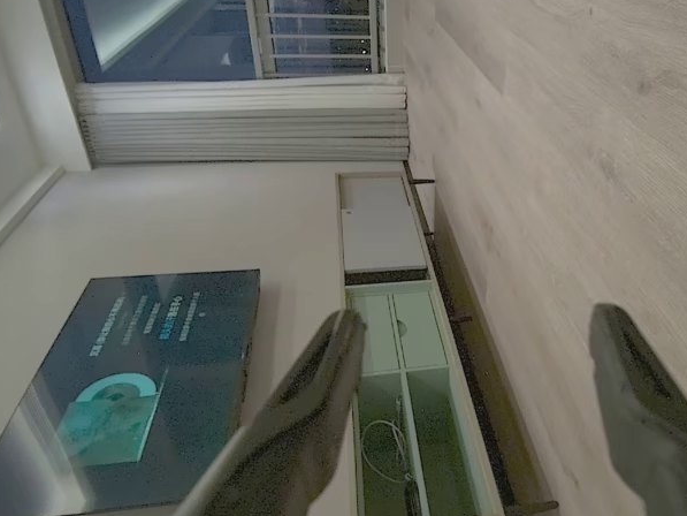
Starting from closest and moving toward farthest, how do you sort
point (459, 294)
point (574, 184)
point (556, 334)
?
point (574, 184) < point (556, 334) < point (459, 294)

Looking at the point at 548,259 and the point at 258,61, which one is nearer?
the point at 548,259

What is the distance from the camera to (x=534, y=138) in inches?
53.50

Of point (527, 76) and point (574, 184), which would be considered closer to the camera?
point (574, 184)

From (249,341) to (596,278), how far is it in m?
1.657

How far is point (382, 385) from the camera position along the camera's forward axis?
70.83 inches

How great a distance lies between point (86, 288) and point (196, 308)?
57.6 centimetres

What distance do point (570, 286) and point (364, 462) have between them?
0.862 m

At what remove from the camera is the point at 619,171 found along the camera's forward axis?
36.21 inches

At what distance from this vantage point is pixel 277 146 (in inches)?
163.57

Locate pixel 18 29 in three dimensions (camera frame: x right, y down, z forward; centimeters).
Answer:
(-201.8, -145.5, 404.1)

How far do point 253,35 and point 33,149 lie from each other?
1.677 metres

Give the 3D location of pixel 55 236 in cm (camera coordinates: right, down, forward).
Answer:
(-155.9, -12.4, 358.2)

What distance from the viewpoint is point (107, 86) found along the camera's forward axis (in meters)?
4.272

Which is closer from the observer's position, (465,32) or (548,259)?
(548,259)

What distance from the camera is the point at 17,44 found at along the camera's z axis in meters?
4.090

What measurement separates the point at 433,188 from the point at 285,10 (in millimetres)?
1842

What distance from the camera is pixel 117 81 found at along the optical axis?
445.6 cm

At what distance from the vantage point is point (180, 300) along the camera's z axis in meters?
2.728

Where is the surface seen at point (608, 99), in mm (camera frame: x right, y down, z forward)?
(470, -284, 946)

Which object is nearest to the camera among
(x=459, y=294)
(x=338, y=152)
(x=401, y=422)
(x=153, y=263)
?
(x=401, y=422)

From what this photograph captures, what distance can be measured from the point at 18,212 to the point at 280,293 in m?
1.939

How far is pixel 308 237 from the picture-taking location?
128.55 inches
